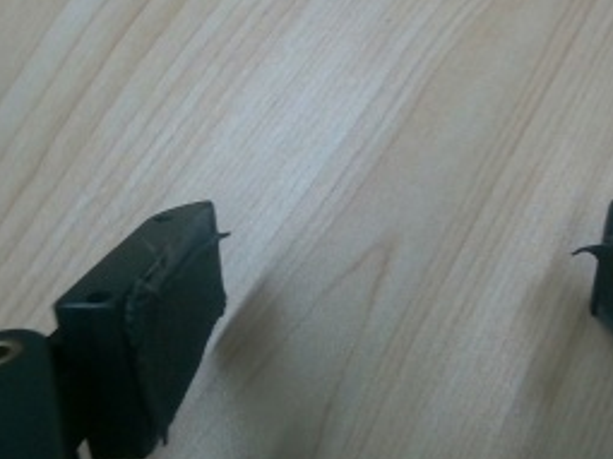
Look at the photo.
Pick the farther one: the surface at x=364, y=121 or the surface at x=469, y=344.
The surface at x=364, y=121
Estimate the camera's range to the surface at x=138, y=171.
129 millimeters
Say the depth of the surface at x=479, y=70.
125 millimeters
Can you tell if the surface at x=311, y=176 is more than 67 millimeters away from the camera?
Yep
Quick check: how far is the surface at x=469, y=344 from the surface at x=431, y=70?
68 millimeters
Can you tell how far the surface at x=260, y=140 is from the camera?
127 millimeters
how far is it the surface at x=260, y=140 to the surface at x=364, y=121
25 millimeters
